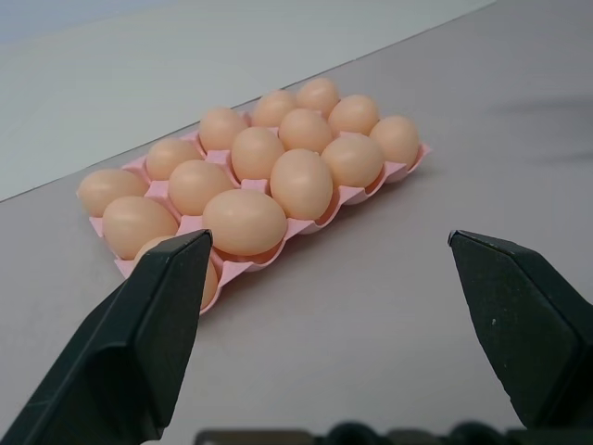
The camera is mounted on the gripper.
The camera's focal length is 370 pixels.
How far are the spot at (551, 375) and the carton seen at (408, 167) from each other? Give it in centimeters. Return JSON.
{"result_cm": 21.5}
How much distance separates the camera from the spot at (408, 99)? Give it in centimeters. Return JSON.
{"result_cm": 37.4}
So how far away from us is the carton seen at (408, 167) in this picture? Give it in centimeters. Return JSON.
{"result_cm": 26.4}
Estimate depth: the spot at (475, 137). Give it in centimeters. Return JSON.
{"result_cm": 32.1}
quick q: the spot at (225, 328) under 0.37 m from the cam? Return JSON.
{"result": true}
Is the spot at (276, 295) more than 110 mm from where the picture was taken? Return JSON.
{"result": true}
